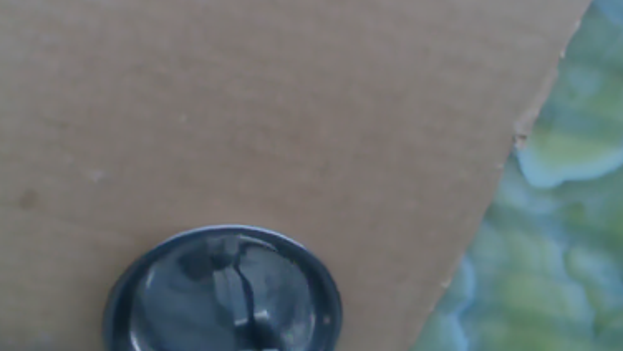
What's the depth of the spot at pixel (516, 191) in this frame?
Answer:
10.2 inches
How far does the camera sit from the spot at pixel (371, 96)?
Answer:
8.9 inches
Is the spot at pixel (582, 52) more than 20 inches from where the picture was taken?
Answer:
No
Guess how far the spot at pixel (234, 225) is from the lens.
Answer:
9.4 inches
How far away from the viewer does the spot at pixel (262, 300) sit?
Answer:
9.5 inches
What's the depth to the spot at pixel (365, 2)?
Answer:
8.3 inches
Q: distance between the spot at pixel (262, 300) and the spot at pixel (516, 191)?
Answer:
3.7 inches
